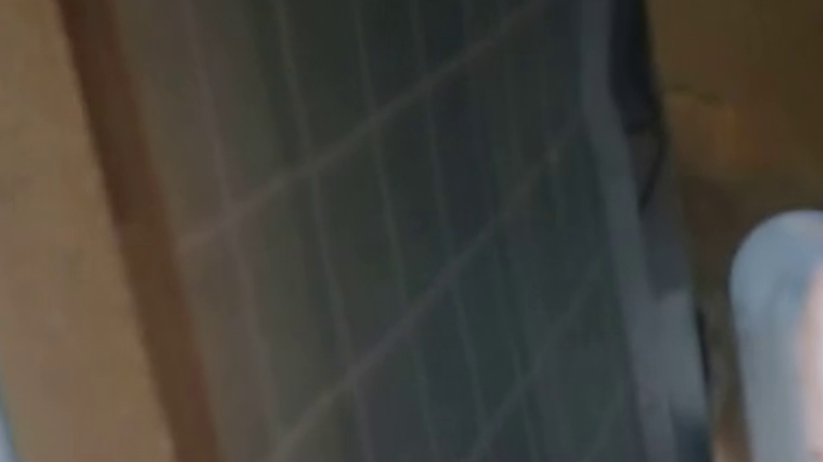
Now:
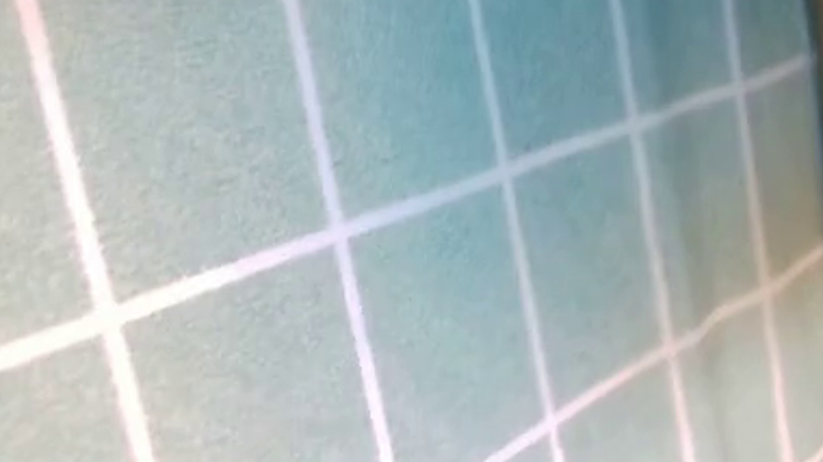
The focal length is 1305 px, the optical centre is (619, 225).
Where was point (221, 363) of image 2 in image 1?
out of view
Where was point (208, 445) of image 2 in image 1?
out of view
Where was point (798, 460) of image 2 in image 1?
out of view
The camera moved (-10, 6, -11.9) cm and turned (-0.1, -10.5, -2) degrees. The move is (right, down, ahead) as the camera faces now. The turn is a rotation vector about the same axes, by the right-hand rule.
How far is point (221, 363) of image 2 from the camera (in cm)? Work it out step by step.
Same point in image 1: out of view, so can't triangulate
Depth ≈ 18.3 cm
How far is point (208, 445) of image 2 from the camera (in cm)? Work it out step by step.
Same point in image 1: out of view, so can't triangulate
Depth ≈ 18.1 cm
